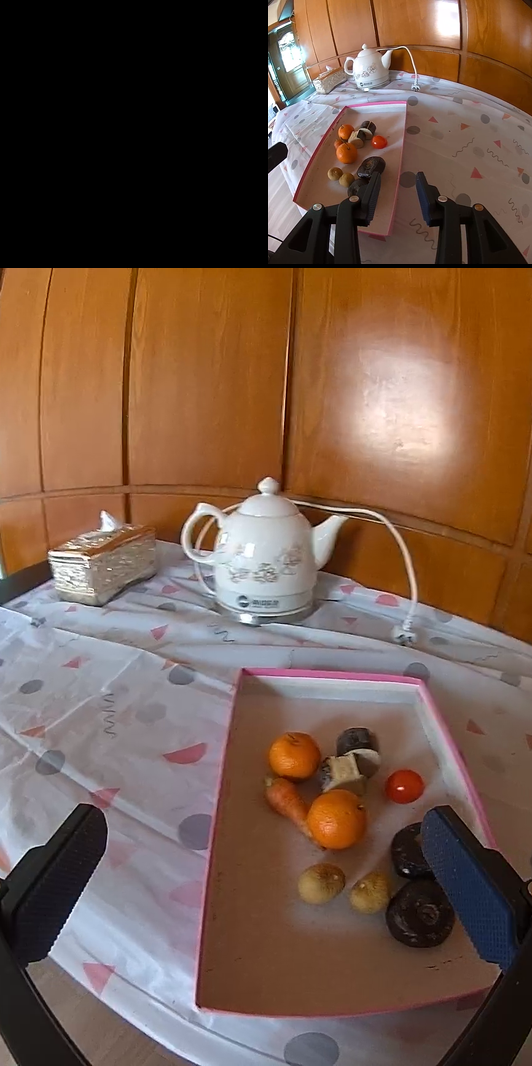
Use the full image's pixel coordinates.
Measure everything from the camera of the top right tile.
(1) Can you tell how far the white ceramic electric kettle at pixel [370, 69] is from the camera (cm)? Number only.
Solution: 40.7
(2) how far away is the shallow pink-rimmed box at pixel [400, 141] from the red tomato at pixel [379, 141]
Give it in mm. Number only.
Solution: 47
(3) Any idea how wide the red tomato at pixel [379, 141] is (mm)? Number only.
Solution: 33
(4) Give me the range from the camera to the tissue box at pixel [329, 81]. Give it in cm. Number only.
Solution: 53.8
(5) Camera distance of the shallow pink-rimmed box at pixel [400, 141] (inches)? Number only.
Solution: 10.3
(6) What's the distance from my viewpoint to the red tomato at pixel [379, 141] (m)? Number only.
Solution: 0.237
